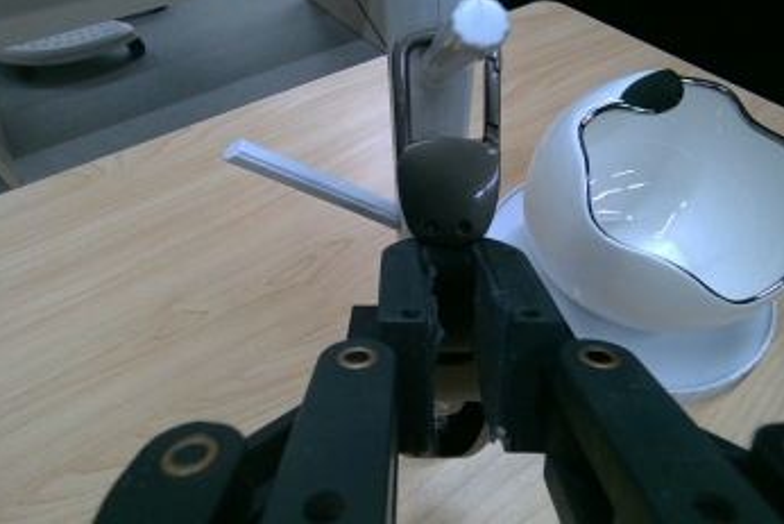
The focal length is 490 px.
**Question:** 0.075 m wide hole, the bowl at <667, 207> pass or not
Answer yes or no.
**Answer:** No.

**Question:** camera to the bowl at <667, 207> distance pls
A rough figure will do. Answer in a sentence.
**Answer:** From the viewpoint of this photo, the bowl at <667, 207> is 29 cm away.

